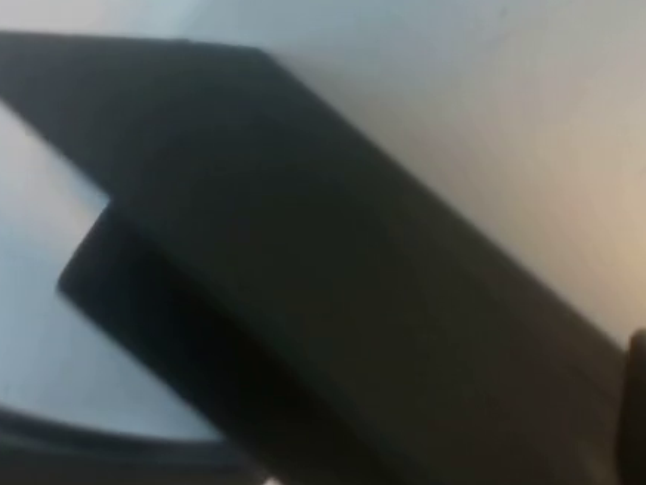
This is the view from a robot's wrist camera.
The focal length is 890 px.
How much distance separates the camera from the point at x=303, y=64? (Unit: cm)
22.1 centimetres.
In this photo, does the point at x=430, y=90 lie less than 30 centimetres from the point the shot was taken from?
Yes.
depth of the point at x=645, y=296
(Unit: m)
0.198 metres.
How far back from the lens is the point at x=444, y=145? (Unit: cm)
20.9 centimetres.
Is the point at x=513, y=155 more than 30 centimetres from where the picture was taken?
No.
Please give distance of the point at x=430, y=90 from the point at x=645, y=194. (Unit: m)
0.054 metres.
